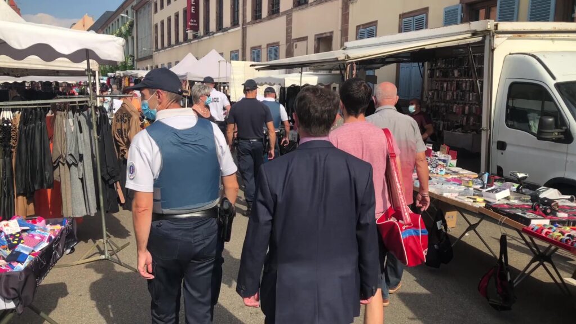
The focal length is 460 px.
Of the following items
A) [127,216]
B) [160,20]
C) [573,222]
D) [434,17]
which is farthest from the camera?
[160,20]

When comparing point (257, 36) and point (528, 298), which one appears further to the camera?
point (257, 36)

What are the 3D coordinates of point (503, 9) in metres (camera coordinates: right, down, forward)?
(4.71, -3.34, 10.03)

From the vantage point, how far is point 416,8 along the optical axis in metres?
12.5

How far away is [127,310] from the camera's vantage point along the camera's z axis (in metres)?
3.87

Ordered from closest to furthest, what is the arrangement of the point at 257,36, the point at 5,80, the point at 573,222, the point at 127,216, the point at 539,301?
the point at 573,222, the point at 539,301, the point at 127,216, the point at 5,80, the point at 257,36

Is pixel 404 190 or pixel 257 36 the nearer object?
pixel 404 190

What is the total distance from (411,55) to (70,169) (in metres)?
7.80

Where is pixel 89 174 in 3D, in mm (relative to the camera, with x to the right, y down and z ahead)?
(-2179, 136, 5031)

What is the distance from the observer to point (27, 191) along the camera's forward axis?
4.76m

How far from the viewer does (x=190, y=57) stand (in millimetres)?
17279

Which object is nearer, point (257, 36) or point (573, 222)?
point (573, 222)

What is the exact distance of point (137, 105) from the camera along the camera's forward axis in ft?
22.1

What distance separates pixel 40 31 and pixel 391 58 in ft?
27.8

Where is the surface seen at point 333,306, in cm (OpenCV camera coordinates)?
(21, 68, 214)

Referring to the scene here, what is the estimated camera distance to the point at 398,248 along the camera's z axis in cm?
285

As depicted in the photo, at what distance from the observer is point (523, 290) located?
14.2 ft

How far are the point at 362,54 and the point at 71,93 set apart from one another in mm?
13563

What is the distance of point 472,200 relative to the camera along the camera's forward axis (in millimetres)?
4227

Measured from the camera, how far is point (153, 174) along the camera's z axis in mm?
2514

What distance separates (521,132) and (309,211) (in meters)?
4.67

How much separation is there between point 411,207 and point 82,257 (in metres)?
3.60

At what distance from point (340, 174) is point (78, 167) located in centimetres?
380
